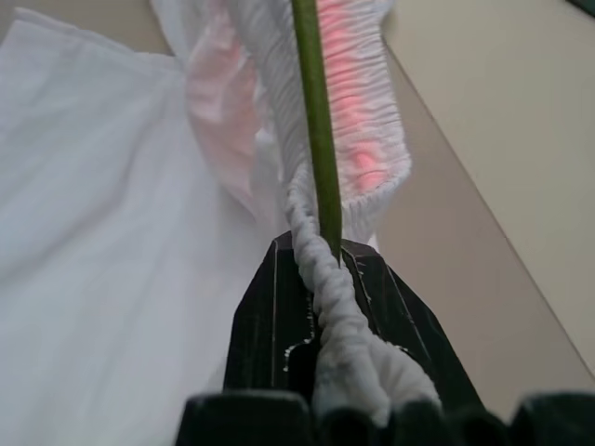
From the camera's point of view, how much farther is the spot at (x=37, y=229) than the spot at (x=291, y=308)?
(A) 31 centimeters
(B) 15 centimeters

B

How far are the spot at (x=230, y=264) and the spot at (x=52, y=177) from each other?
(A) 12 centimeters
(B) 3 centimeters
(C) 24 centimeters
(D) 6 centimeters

A

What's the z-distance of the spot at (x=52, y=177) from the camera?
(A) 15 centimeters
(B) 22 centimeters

B

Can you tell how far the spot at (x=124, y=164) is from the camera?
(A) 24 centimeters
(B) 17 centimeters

A

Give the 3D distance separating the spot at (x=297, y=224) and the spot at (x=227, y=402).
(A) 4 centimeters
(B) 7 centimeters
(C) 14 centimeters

A

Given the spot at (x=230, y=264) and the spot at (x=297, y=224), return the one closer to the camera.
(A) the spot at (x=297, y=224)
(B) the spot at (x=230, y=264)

A

